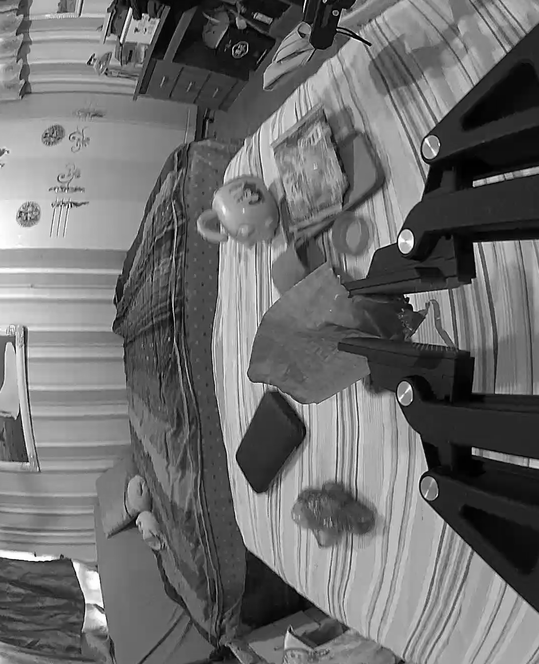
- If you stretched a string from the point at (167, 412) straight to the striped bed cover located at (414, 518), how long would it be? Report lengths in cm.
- 89.8cm
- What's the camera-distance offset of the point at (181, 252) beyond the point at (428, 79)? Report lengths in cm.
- 74.0cm
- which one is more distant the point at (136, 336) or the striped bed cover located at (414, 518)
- The point at (136, 336)
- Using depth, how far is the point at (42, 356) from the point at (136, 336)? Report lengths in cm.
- 153.4cm
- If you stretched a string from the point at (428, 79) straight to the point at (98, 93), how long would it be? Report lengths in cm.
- 313.0cm
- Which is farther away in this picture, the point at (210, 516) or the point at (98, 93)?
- The point at (98, 93)
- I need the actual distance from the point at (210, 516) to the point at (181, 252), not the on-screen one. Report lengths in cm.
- 85.7cm
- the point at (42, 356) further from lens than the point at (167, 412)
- Yes
